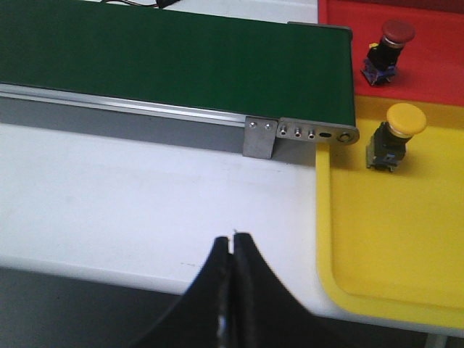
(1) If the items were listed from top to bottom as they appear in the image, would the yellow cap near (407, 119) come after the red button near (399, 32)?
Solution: yes
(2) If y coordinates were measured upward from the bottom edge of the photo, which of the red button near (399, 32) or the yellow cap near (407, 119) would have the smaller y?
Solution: the yellow cap
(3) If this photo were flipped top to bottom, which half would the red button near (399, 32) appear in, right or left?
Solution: right
